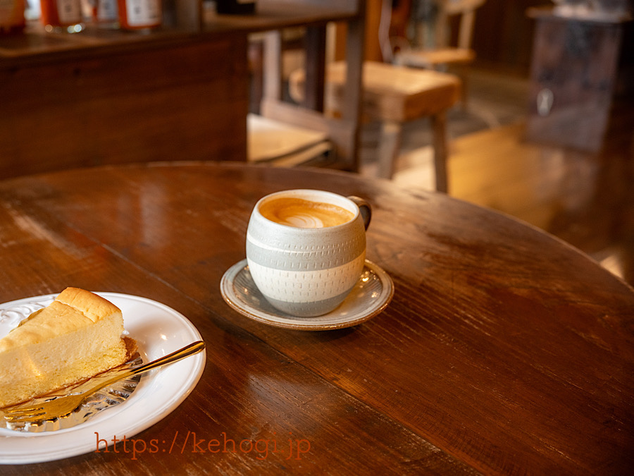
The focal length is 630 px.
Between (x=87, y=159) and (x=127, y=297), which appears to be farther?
(x=87, y=159)

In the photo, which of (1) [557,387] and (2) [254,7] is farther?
(2) [254,7]

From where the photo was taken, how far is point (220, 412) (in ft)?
1.81

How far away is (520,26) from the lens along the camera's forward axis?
5.71 metres

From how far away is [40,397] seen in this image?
1.82ft

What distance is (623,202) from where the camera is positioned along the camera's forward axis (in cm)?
293

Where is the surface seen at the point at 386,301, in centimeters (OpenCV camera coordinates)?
(7, 7, 68)

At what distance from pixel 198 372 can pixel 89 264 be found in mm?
302

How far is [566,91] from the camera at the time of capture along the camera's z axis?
376cm

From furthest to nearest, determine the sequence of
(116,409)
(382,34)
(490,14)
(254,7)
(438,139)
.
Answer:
(490,14) > (382,34) > (438,139) > (254,7) > (116,409)

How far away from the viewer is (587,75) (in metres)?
3.68

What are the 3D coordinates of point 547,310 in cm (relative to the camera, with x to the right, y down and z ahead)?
(26, 8, 73)

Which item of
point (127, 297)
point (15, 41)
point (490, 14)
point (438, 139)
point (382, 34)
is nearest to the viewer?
point (127, 297)

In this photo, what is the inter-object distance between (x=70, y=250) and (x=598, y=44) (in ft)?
11.6

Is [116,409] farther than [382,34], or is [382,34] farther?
[382,34]

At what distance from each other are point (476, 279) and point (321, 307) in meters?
0.23

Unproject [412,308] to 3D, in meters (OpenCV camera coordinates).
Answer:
(0.11, 0.08, 0.72)

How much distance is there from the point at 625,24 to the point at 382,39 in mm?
1792

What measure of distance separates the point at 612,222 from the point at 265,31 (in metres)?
1.73

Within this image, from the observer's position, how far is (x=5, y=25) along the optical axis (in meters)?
1.50

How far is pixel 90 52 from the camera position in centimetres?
151

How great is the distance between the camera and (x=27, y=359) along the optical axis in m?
0.55

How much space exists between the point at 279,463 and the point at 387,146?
208cm
